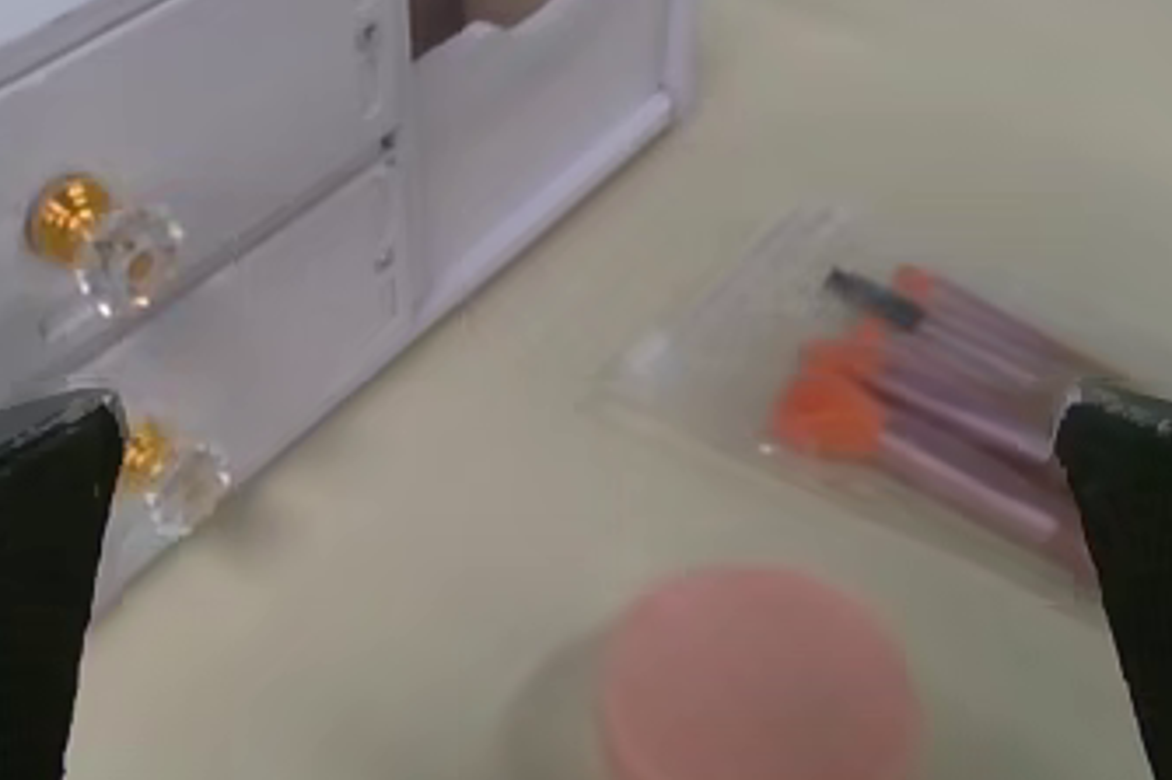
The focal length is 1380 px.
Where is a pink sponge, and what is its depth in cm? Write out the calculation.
Location: (757, 701)
Edges: (599, 720), (918, 720)
Apparent size = 918 - 599 = 319 px
Real size ≈ 5.4 cm
Distance from the camera = focal length × real size / apparent size = 1380 × 5.4 / 319 = 23.4 cm
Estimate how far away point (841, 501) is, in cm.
28.1
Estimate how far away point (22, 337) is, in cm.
20.9
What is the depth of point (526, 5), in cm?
32.6
